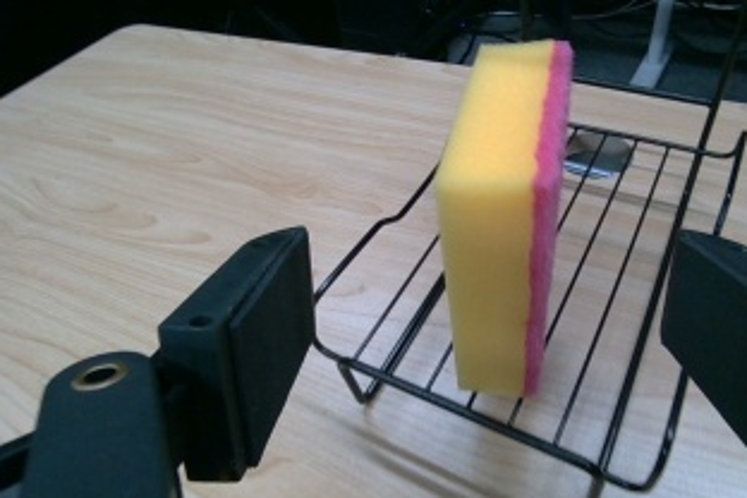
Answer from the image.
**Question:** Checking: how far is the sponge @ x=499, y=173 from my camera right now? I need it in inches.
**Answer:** 4.9

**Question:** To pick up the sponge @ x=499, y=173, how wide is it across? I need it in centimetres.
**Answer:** 3.0

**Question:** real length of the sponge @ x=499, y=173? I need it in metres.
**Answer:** 0.121

